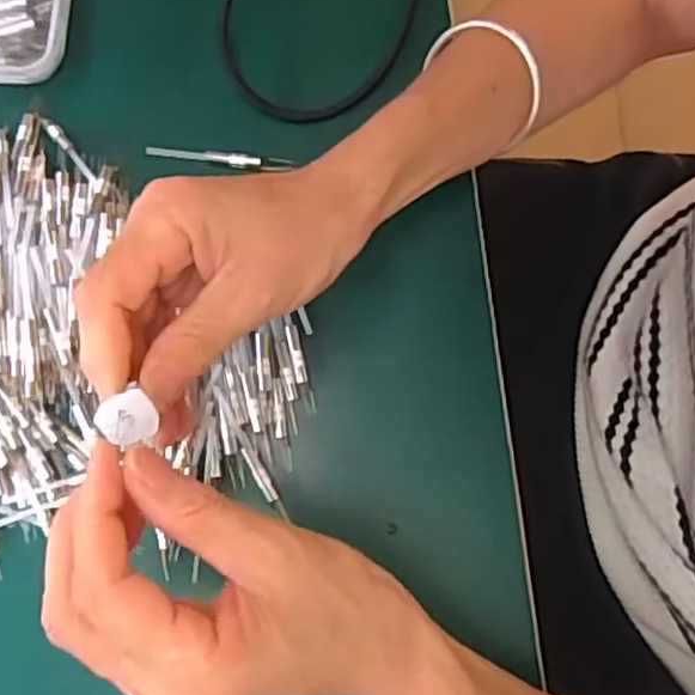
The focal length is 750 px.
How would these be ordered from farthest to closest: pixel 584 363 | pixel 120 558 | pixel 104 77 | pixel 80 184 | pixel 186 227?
1. pixel 584 363
2. pixel 104 77
3. pixel 80 184
4. pixel 186 227
5. pixel 120 558

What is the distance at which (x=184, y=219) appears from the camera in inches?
10.06

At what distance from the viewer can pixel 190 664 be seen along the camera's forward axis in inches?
8.20

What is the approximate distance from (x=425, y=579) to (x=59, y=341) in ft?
0.654

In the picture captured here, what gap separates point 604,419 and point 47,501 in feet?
1.007

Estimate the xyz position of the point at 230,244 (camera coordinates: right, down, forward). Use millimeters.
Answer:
(-42, -37, 264)

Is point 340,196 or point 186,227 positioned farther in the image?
point 340,196

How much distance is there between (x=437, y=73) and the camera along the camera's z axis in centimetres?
33.3

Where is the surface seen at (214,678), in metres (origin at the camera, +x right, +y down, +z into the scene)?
(-0.037, 0.093, 0.209)

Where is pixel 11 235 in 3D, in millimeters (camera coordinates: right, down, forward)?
(-161, -54, 351)

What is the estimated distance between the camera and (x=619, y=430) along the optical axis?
0.435m

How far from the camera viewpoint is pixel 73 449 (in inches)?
13.75

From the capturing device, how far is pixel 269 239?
27.0 cm

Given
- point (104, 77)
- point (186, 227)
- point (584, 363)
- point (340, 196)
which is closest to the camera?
point (186, 227)

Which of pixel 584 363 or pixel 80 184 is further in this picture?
pixel 584 363

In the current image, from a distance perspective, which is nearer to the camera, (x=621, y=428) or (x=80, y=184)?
(x=80, y=184)

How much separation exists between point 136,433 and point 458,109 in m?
0.196

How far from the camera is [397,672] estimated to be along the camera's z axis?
0.249 metres

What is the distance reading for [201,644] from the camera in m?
0.212

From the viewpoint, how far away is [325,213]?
282mm

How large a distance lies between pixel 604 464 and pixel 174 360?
285 millimetres

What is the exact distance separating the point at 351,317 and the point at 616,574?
0.250 metres
